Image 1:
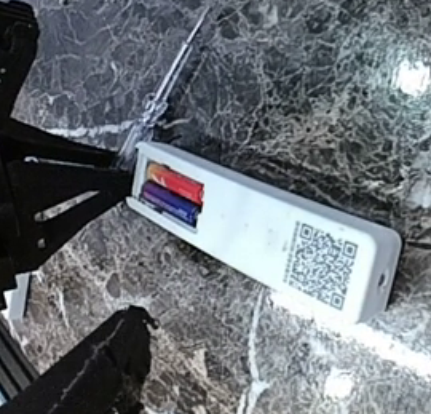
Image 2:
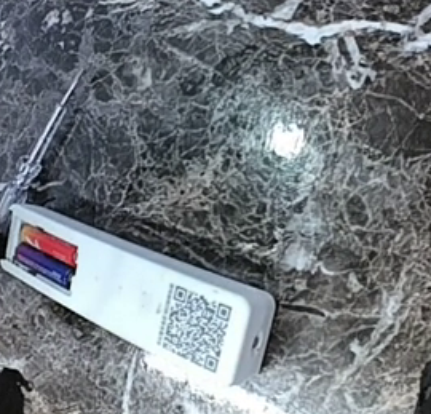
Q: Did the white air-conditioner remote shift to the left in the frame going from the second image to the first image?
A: no
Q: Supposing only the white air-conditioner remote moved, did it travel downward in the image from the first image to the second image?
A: yes
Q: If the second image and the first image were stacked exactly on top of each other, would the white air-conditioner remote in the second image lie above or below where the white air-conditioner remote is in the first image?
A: below
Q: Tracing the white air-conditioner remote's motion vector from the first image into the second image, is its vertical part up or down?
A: down
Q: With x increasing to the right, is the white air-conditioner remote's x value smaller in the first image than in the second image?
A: no
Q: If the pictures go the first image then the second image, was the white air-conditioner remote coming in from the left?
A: no
